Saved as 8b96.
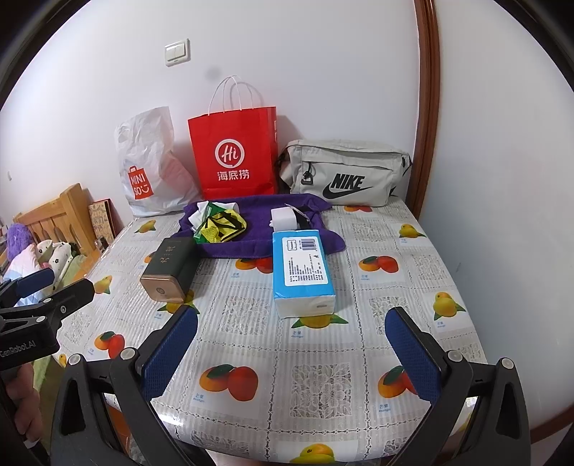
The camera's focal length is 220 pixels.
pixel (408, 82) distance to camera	0.500 m
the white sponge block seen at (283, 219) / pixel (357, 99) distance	0.463 m
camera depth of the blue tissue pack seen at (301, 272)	0.334 m
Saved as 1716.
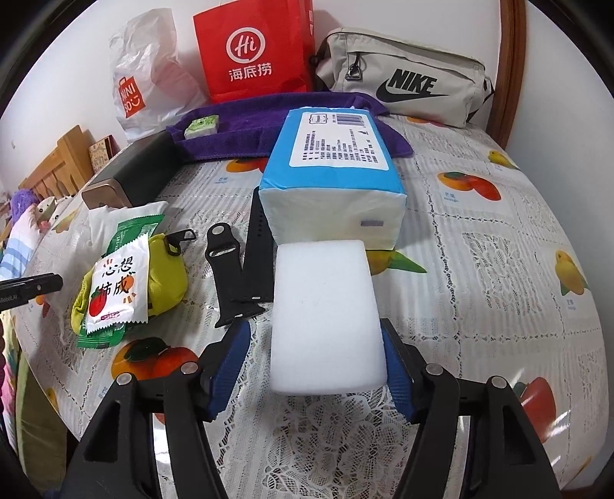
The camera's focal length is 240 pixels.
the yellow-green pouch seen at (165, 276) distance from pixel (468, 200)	0.276 m
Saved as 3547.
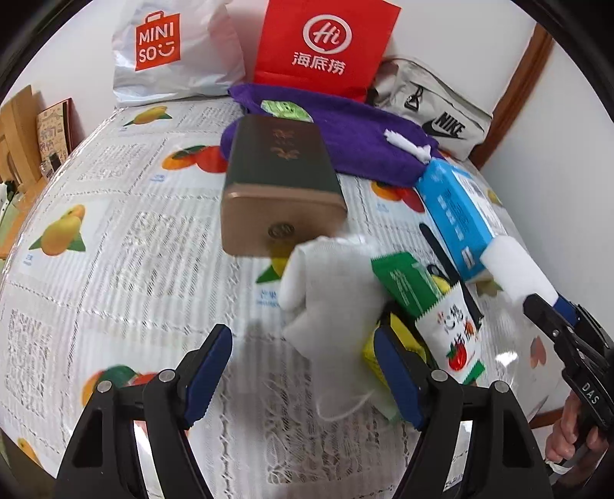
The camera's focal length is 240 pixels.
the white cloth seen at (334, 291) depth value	0.143 m
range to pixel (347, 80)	0.339 m
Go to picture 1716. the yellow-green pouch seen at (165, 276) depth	0.131 m
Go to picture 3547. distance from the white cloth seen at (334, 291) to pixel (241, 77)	0.433 m
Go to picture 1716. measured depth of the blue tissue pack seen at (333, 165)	0.137 m
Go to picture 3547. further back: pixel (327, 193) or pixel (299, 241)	Pixel (299, 241)
